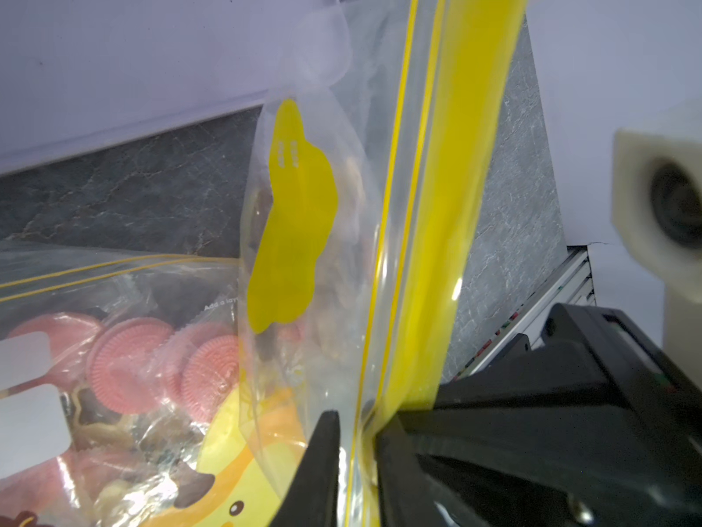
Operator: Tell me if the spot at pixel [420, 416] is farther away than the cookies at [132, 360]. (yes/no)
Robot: No.
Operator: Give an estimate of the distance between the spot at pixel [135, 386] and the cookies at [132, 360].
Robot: About 1.3 cm.
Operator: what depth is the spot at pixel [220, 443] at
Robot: About 16.6 cm.
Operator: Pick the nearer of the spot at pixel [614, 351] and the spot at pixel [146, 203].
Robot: The spot at pixel [614, 351].
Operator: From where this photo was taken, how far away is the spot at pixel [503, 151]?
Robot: About 35.8 cm.
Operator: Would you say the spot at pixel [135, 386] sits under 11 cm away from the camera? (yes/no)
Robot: No.
